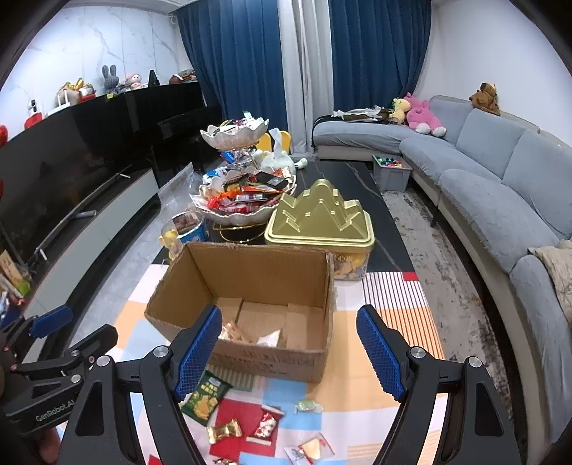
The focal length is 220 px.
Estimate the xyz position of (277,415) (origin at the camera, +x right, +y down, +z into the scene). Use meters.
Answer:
(-0.017, 0.239, 0.244)

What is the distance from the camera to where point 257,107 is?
211.1 centimetres

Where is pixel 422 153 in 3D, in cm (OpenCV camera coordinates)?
(88.1, -61.6, 118.0)

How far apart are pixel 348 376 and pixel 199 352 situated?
0.955ft

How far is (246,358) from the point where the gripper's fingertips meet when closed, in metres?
0.15

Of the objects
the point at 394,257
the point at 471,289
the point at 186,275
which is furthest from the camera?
the point at 471,289

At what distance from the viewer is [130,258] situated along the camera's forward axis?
47.28 inches

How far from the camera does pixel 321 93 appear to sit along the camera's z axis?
2040 mm

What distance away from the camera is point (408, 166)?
144.0 cm

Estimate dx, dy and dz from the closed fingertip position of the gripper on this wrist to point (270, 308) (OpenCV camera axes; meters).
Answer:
(-0.037, 0.078, 0.269)

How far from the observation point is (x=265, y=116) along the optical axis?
7.140ft

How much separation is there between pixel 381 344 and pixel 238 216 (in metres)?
0.43

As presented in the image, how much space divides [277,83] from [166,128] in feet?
4.41

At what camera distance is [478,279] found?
2.689ft

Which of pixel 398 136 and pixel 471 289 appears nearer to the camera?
pixel 471 289

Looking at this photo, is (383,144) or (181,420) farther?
(383,144)

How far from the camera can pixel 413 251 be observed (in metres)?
1.04

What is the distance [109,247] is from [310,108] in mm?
2309

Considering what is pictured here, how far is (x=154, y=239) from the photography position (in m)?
1.34

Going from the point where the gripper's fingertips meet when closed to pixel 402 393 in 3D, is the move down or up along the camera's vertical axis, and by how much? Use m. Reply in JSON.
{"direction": "down", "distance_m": 0.018}

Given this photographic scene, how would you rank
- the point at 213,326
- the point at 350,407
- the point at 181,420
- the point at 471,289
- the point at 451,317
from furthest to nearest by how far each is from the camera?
the point at 471,289 > the point at 451,317 > the point at 350,407 > the point at 213,326 > the point at 181,420

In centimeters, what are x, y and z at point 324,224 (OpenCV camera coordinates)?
(6.1, -3.8, 38.3)

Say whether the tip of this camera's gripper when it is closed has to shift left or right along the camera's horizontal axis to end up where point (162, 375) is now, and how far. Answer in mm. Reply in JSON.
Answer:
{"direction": "left", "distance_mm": 49}

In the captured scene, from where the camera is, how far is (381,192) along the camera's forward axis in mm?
1555

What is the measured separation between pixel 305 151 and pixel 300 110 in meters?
0.50

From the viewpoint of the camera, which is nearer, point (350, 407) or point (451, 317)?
point (350, 407)

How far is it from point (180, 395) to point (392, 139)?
194.9cm
